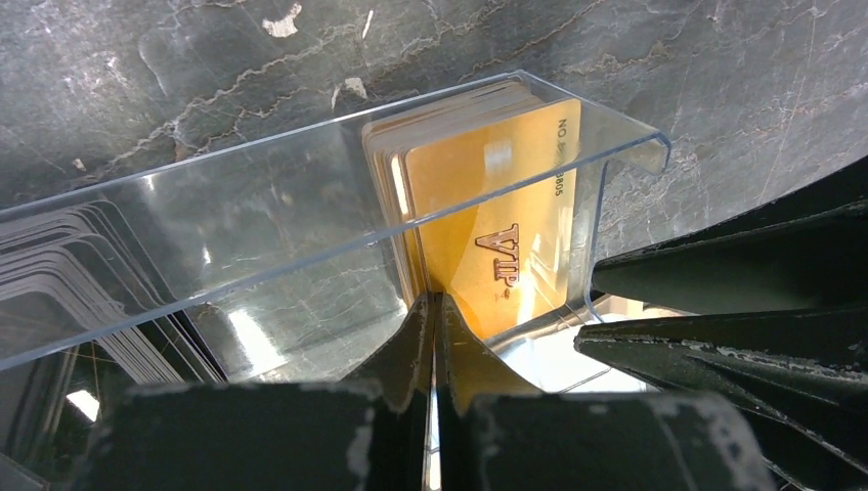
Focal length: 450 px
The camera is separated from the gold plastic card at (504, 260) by 6 in.
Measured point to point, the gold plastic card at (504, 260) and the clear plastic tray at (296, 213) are 3 in apart.
